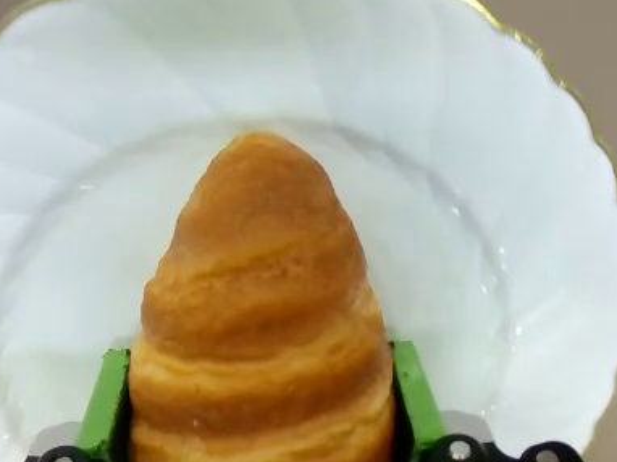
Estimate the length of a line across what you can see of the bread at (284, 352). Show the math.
Real size ≈ 5.8 cm
Opposite edges: (131, 352), (390, 352)
Apparent size = 390 - 131 = 259 px
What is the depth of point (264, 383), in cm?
11.5
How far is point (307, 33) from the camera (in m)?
0.120
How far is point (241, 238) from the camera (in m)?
0.118
